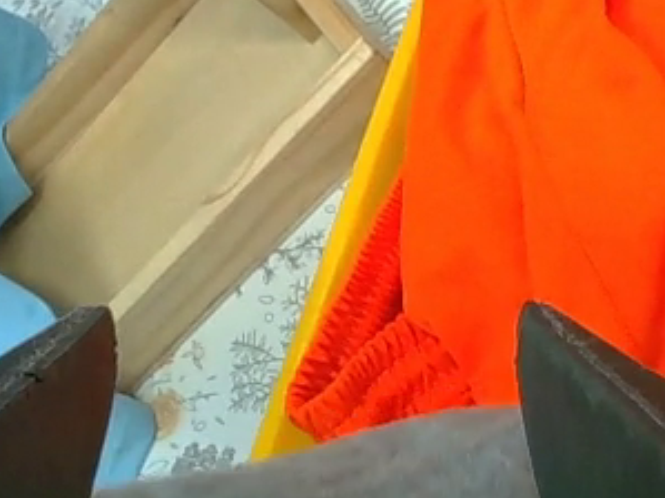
(1) which of the surface at (239, 216) and the surface at (650, 476) does the camera see from farther away
Solution: the surface at (239, 216)
(2) Work out whether the surface at (299, 50) or the surface at (245, 172) is the more distant one.
Solution: the surface at (299, 50)
(3) Depth reading at the surface at (207, 134)?
Solution: 22.5 inches
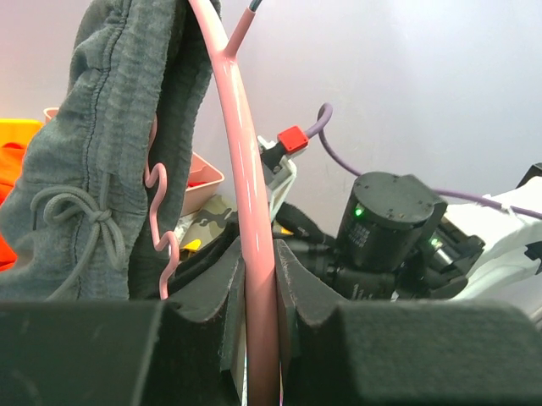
(4) which of the surface at (136, 218) and the surface at (292, 248) does the camera see from farther away
Solution: the surface at (292, 248)
(5) Work out whether the surface at (251, 43) or the surface at (461, 91) is the more distant one.
Solution: the surface at (251, 43)
(6) Depth reading at the surface at (417, 39)?
Solution: 23.8 inches
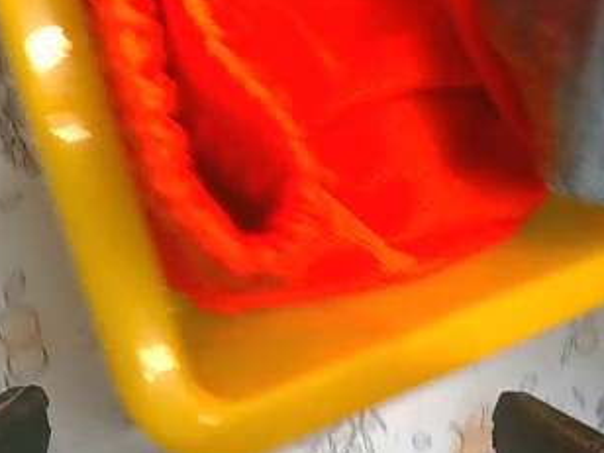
(7) which of the surface at (195, 412) and the surface at (36, 277) does the camera see from farther away
Solution: the surface at (36, 277)
(8) Work out whether the surface at (567, 418) or the surface at (81, 304) is the more distant one.
Solution: the surface at (81, 304)
(9) Depth reading at the surface at (24, 416)?
Solution: 5.2 inches
